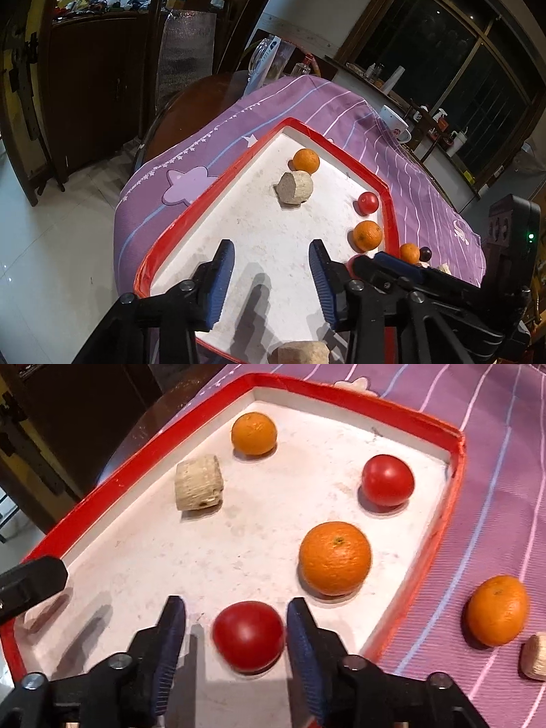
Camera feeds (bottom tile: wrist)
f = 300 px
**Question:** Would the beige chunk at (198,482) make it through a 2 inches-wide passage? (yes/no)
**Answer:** Yes.

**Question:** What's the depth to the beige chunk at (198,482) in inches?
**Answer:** 7.3

